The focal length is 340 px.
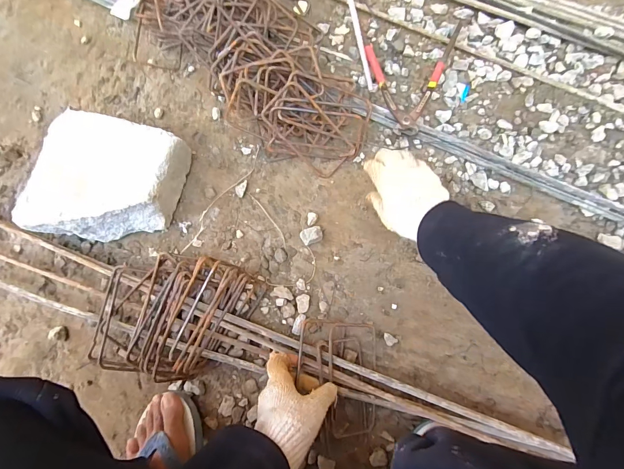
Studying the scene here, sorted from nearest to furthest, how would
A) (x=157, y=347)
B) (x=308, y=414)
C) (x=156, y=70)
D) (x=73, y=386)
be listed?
(x=308, y=414), (x=157, y=347), (x=73, y=386), (x=156, y=70)

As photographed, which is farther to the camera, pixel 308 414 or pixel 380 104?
pixel 380 104

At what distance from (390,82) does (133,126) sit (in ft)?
1.37

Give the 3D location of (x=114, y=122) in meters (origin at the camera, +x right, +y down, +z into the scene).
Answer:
(-0.289, -0.164, 0.504)

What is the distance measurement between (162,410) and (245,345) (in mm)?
145

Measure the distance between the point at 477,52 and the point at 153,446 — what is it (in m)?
0.77

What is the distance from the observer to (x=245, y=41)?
0.49 metres

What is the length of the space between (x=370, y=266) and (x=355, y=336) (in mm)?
107

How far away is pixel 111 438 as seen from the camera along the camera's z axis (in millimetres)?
518

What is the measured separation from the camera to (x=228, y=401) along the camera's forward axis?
507 mm

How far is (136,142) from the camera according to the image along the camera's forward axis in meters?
0.49

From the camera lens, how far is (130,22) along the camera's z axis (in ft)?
2.12

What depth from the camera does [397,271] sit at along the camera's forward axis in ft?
1.74

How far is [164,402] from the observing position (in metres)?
0.49

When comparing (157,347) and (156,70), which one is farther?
(156,70)

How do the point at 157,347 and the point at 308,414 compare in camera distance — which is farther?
the point at 157,347

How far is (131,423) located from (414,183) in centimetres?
54.0

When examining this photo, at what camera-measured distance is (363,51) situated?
1.917 feet

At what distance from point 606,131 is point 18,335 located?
989 mm

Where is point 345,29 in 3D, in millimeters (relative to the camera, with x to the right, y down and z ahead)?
(59, -362, 607)

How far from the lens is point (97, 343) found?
1.685 ft

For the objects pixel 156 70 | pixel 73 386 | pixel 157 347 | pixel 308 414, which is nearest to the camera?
pixel 308 414

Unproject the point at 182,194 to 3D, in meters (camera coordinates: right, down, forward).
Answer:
(-0.212, -0.065, 0.563)
